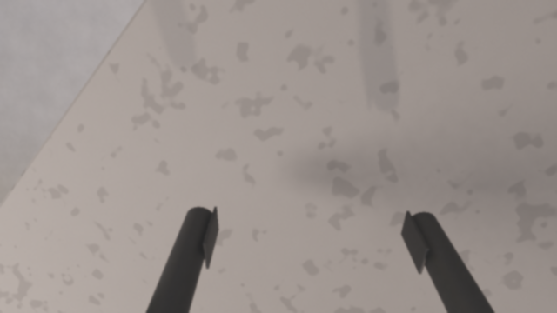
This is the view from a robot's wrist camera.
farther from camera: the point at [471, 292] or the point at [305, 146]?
point at [305, 146]
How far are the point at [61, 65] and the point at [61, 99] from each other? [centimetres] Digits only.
10.6
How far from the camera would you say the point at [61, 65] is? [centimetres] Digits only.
100.5
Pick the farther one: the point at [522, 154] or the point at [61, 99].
point at [61, 99]
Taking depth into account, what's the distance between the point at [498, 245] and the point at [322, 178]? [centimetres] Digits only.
7.4
